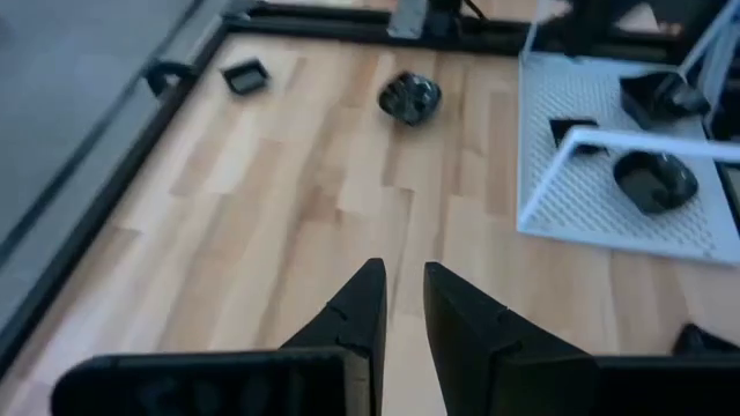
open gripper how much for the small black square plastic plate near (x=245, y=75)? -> Best guess: 5.9 cm.
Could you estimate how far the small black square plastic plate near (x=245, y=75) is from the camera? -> About 57.3 cm from the camera.
